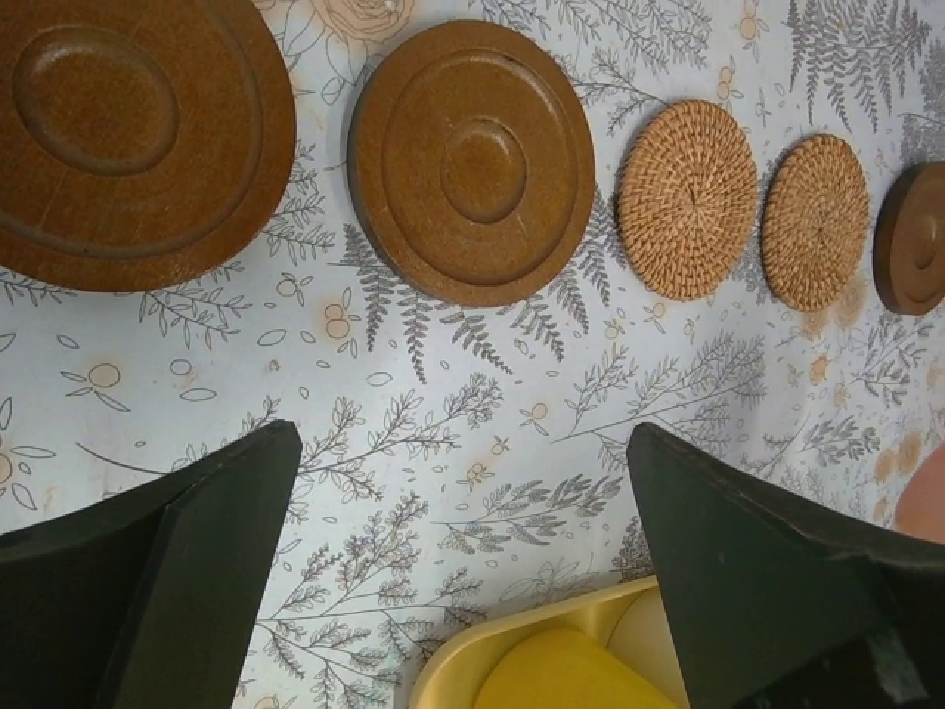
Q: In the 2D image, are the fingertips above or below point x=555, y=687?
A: Above.
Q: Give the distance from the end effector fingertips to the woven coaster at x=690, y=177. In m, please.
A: 0.210 metres.
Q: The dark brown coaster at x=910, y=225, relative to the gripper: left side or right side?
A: Right.
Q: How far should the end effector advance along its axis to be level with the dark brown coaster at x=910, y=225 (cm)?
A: 24.3 centimetres.
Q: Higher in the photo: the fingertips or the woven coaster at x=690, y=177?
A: The woven coaster at x=690, y=177.
